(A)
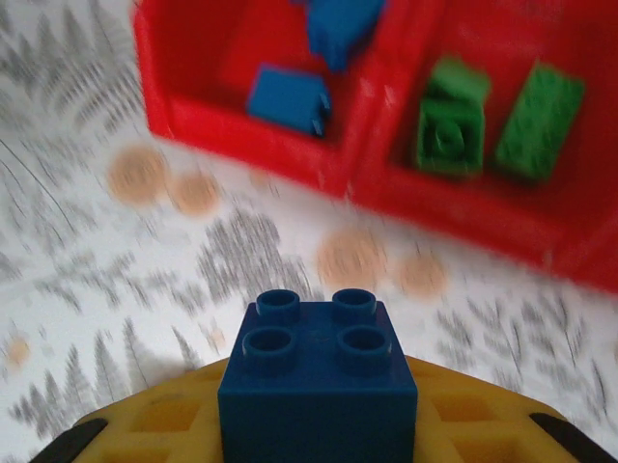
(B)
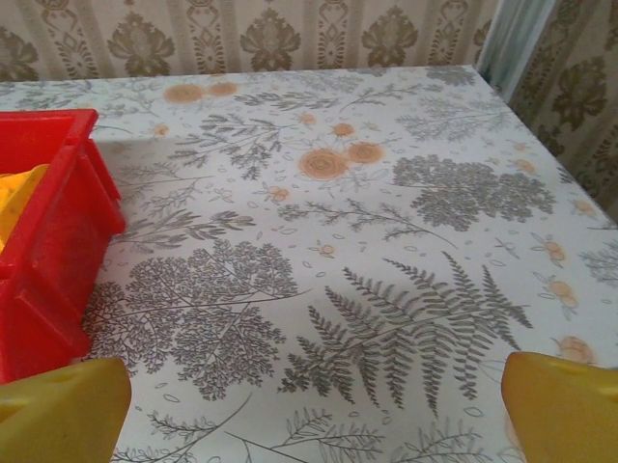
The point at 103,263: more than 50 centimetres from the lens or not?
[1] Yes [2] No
2
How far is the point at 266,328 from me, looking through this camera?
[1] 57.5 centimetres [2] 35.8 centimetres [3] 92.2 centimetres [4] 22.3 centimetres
4
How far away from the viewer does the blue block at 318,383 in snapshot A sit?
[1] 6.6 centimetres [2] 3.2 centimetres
1
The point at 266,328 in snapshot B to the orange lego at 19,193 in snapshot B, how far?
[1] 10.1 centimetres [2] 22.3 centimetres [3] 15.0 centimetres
3
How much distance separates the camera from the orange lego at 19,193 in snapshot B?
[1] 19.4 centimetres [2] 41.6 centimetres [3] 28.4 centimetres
1
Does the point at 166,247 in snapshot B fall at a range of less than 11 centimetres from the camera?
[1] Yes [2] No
2
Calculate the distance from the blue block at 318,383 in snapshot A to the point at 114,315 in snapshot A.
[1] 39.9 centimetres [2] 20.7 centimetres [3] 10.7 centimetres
2
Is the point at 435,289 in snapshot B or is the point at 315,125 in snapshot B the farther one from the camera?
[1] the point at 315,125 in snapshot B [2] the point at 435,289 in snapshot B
1
